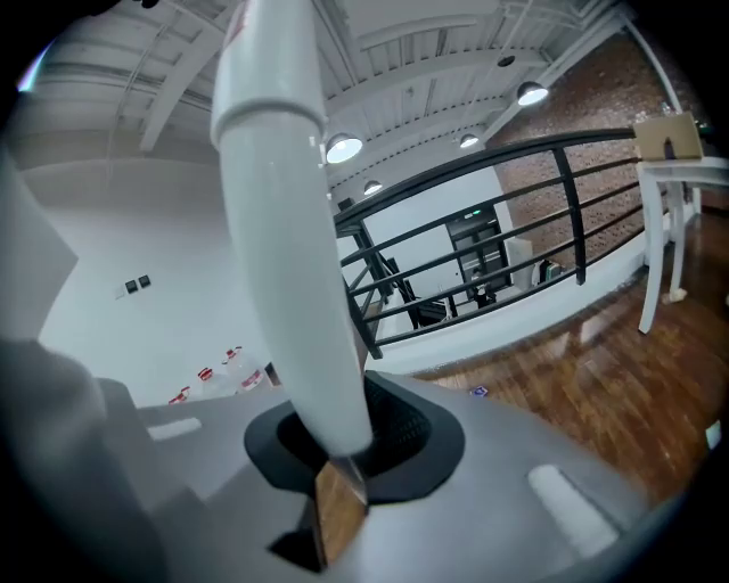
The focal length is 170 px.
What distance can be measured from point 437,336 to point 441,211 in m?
5.264

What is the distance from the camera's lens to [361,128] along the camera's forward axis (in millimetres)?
2769

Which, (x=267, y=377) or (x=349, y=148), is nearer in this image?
(x=267, y=377)

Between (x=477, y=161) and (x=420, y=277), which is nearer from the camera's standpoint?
(x=477, y=161)

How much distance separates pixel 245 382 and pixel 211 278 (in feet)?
3.440

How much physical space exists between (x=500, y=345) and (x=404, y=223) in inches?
203.03

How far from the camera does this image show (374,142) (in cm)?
334.7

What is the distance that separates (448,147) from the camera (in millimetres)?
4188

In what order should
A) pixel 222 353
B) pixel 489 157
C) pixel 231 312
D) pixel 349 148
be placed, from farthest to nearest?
pixel 349 148
pixel 231 312
pixel 222 353
pixel 489 157

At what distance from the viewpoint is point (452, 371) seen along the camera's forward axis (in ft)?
2.658

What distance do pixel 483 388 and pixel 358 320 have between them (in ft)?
2.418

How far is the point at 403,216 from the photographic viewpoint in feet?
17.183

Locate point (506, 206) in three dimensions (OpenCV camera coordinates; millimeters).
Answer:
(4929, -2735, 4447)

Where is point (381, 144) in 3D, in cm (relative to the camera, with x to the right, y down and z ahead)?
(48.6, -336.9, 332.4)

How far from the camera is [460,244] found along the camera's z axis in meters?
5.345

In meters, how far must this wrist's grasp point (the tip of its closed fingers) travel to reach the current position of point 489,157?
0.981

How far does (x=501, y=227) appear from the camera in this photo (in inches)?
185.07

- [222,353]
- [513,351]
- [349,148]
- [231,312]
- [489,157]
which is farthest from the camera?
[349,148]

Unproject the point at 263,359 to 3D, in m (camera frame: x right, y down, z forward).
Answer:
(-1.055, 0.785, 1.655)

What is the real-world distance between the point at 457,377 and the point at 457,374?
2.5 cm

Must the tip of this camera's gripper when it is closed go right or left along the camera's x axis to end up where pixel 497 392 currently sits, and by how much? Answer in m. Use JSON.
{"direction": "right", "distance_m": 0.614}

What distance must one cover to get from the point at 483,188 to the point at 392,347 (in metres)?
6.230

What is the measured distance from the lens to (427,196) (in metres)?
4.880

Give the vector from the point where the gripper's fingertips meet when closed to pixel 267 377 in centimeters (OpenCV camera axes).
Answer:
(-85.1, 77.7, 125.8)

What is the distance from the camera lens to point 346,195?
5.438m

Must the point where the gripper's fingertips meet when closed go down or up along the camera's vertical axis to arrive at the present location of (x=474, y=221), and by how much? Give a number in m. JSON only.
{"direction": "up", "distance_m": 2.279}
